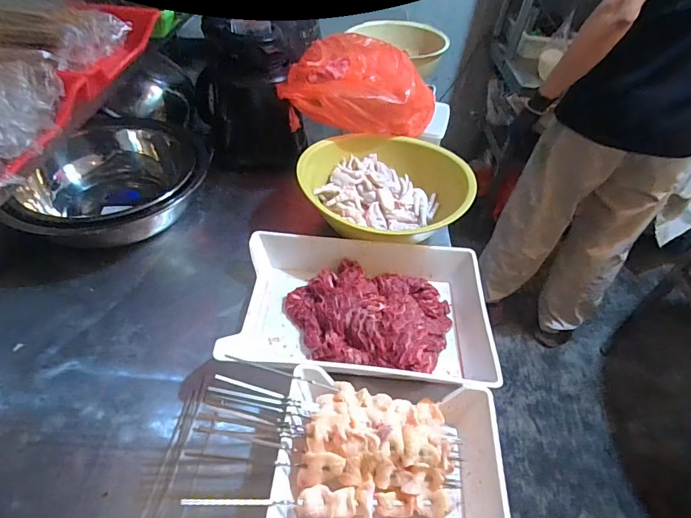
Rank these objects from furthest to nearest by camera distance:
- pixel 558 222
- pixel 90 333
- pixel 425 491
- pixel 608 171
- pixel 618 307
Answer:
pixel 618 307 > pixel 558 222 > pixel 608 171 > pixel 90 333 > pixel 425 491

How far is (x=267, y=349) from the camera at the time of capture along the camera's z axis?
62.2 cm

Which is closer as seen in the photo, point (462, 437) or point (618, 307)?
point (462, 437)

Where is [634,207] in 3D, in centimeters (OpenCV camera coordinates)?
(84.5, -15.1, 122.1)

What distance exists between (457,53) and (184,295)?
1748 mm

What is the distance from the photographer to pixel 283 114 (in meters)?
0.906

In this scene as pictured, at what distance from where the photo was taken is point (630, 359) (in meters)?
1.499

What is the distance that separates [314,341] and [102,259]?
1.314ft

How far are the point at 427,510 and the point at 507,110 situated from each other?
1.823 metres

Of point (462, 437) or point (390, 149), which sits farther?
point (390, 149)

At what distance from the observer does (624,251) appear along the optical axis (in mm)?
1333

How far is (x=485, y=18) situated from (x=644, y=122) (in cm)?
99.1

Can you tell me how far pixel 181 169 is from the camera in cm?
83.8

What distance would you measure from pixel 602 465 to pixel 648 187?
86.7cm

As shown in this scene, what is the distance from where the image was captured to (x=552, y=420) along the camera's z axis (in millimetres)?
1423

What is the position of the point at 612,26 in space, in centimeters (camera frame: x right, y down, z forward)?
(58.1, -50.5, 90.7)

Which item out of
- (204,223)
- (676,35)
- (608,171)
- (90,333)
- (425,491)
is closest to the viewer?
(425,491)

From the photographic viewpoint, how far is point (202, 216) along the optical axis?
0.840 metres

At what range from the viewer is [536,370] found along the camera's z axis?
1.542 metres

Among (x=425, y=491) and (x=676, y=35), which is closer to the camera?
(x=425, y=491)

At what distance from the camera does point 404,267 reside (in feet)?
2.431

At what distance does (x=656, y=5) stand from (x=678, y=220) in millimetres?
1152

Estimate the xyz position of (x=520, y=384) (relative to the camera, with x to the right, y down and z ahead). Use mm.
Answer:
(626, 448, 1492)
